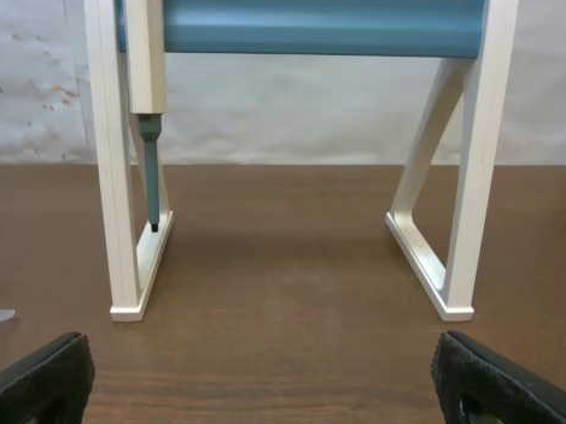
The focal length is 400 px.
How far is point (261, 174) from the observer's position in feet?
1.973

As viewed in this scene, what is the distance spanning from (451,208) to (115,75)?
43.7cm

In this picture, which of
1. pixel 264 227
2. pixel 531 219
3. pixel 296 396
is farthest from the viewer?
pixel 531 219

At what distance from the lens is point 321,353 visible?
312 millimetres

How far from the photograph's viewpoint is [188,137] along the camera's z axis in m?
0.604

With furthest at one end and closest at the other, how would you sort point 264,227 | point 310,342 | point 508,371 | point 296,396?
point 264,227
point 310,342
point 296,396
point 508,371

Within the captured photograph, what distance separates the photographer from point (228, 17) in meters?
0.279

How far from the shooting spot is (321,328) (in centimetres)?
33.5

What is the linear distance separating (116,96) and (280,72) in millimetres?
336

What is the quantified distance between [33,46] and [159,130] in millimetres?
396

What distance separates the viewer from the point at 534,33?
59.7 centimetres

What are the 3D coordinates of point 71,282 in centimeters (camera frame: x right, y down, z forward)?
(-20.3, 6.8, 36.7)

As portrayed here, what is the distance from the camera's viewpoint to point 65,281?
14.44 inches

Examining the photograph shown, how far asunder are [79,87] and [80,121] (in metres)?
0.049

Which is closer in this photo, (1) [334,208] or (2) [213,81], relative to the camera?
(1) [334,208]

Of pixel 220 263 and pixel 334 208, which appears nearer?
pixel 220 263

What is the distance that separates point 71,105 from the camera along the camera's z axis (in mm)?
563

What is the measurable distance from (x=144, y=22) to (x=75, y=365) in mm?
229

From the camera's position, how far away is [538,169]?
26.28 inches

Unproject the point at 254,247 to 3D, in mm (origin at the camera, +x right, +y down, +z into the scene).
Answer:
(-32, 39, 433)

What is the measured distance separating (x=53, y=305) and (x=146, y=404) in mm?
142

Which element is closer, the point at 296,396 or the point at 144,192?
the point at 296,396

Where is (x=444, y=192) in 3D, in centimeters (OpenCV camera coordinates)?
(22.9, -2.8, 57.5)
